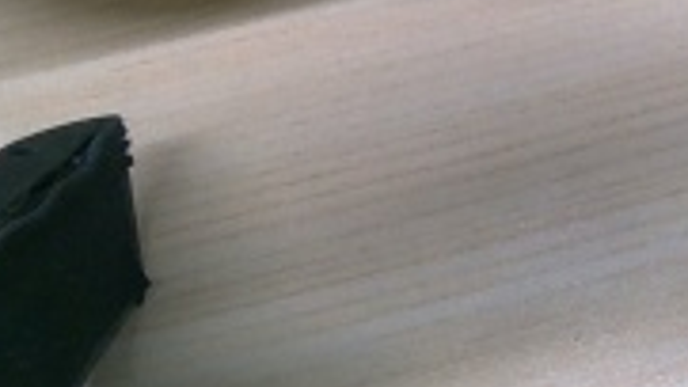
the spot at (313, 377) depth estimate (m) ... 0.10
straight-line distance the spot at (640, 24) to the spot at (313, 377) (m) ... 0.07
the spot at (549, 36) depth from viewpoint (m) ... 0.11
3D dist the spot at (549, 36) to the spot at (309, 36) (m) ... 0.03
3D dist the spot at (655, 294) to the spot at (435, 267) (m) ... 0.03
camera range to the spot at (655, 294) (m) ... 0.10
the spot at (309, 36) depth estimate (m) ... 0.12
